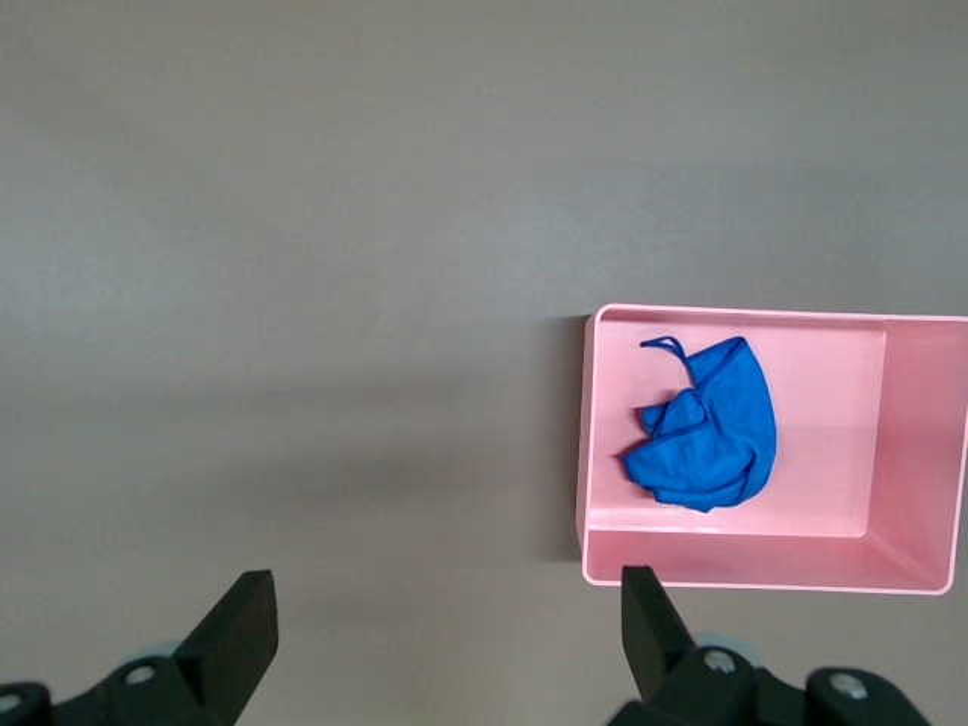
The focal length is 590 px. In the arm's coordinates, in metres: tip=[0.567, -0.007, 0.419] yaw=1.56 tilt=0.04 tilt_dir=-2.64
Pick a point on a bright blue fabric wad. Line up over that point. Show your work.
Bright blue fabric wad: at (707, 457)
Where the gripper would land: (481, 389)
Offset right in the image ≈ 0.213 m
Offset up in the image ≈ -0.061 m
Image right, in the arm's axes = (cos(yaw), sin(yaw)) = (cos(1.56), sin(1.56)) = (0.011, 1.000)
Image up, in the arm's axes = (-sin(yaw), cos(yaw)) = (-1.000, 0.011)
Move = offset right × image right + offset up × image up = 0.213 × (0.011, 1.000) + (-0.061) × (-1.000, 0.011) = (0.063, 0.212) m
Target = tip + move = (0.567, -0.007) + (0.063, 0.212) = (0.630, 0.205) m
Distance to move = √(0.063² + 0.212²) = 0.221 m
Already lined up (within 0.02 m)? 0.221 ≥ 0.02, so no
